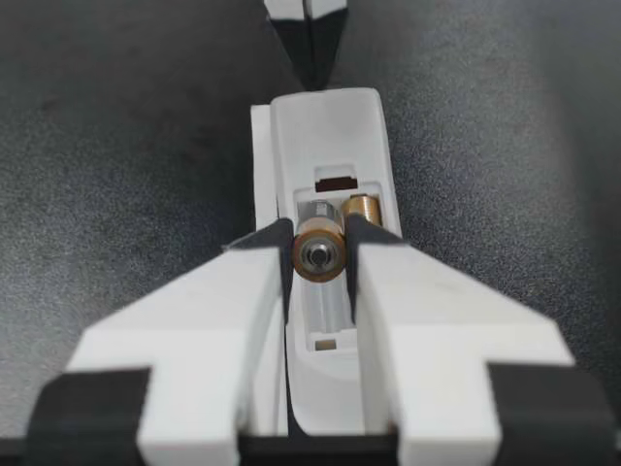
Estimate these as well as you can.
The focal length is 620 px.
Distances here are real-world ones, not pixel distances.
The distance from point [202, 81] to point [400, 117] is 3.7 in.
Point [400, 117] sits 10.8 in from the camera.
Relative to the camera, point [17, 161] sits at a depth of 10.7 in.
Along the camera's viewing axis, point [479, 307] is 2.9 in out.
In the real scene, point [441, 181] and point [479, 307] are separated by 7.5 in, point to point.
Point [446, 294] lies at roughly 3.1 in from the camera.
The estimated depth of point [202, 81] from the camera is 11.3 in.
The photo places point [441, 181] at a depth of 10.2 in.
